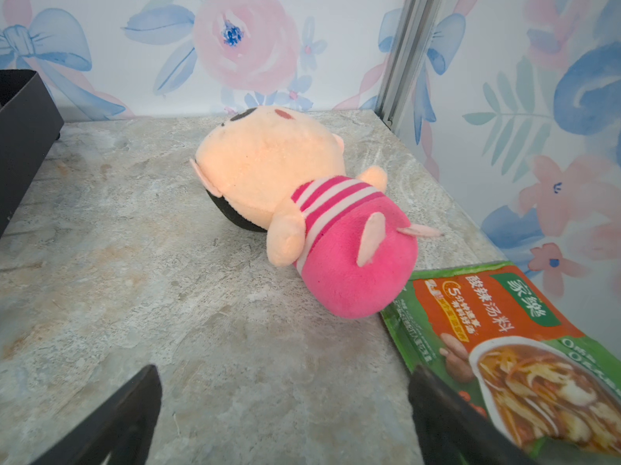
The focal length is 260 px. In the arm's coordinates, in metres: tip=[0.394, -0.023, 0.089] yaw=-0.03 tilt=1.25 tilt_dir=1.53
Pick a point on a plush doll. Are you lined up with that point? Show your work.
Plush doll: pixel (294, 198)
Going straight down, the gripper lands at: (281, 431)
Gap right in the picture: about 0.003 m
Gap up in the picture: about 0.112 m
Picture right, in the arm's axes = (cos(yaw), sin(yaw)) = (cos(-0.03), sin(-0.03)) = (1.000, -0.030)
Picture up, in the arm's axes = (-sin(yaw), cos(yaw)) = (0.030, 1.000)
Move = gap right * picture right + gap up * picture up = 0.003 * (1.000, -0.030) + 0.112 * (0.030, 1.000) = (0.006, 0.112) m
Target = tip + move = (0.394, -0.023) + (0.006, 0.112) = (0.400, 0.089) m
Length of the move = sqrt(0.006^2 + 0.112^2) = 0.112 m
Lined up (within 0.02 m)? 0.112 >= 0.02, so no
